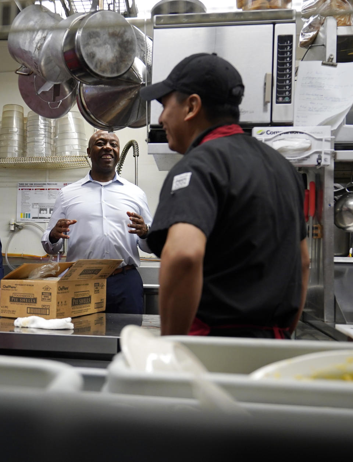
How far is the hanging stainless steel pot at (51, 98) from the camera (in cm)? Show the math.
Opposite edges: (18, 87), (77, 87)
Real size ≈ 33.5 cm
Size in pixels = 77 - 18 = 59 px
Focal length ≈ 410 px
Distance from the camera = focal length * real size / size in pixels = 410 * 33.5 / 59 = 232.8 cm
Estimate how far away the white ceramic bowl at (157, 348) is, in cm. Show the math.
Opposite edges: (120, 346), (204, 368)
Real size ≈ 6.2 cm
Size in pixels = sqrt((204 - 120)^2 + (368 - 346)^2) = 87 px
Distance from the camera = focal length * real size / size in pixels = 410 * 6.2 / 87 = 29.2 cm
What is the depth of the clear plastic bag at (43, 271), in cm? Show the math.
Opposite edges: (30, 273), (59, 268)
Real size ≈ 13.8 cm
Size in pixels = sqrt((59 - 30)^2 + (273 - 268)^2) = 29 px
Distance from the camera = focal length * real size / size in pixels = 410 * 13.8 / 29 = 195.1 cm
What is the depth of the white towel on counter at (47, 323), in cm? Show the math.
Opposite edges: (14, 321), (73, 324)
Real size ≈ 23.3 cm
Size in pixels = sqrt((73 - 14)^2 + (324 - 321)^2) = 59 px
Distance from the camera = focal length * real size / size in pixels = 410 * 23.3 / 59 = 161.9 cm
